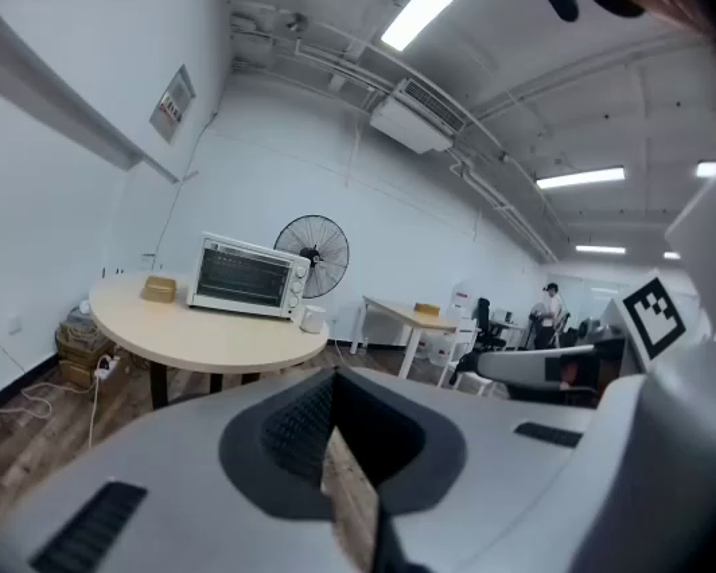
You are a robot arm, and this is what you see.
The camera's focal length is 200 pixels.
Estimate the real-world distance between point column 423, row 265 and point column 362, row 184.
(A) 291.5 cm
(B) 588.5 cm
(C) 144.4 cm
C
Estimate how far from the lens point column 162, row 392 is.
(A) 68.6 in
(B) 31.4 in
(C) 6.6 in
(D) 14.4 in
D
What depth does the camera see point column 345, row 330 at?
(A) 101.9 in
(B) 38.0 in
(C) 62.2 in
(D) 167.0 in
A
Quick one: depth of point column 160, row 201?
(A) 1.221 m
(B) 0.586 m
A
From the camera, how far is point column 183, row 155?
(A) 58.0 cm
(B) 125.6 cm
B
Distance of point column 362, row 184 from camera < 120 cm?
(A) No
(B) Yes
A
